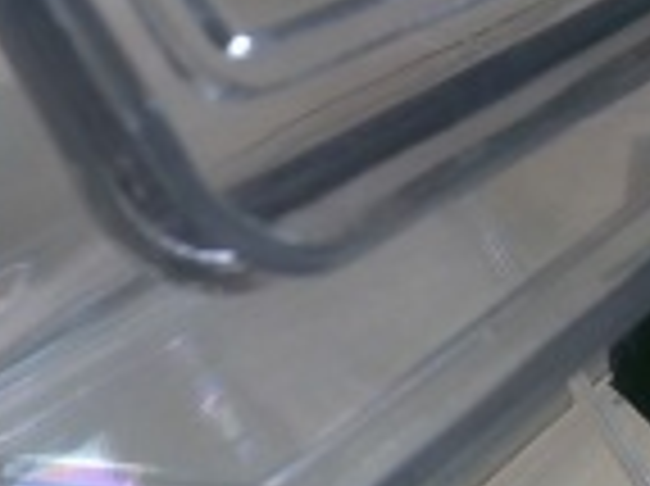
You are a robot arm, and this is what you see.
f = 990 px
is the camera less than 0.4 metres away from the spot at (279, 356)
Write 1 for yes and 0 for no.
1
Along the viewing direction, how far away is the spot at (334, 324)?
0.310 metres
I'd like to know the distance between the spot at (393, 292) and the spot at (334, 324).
0.026 metres
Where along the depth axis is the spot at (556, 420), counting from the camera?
0.311 metres
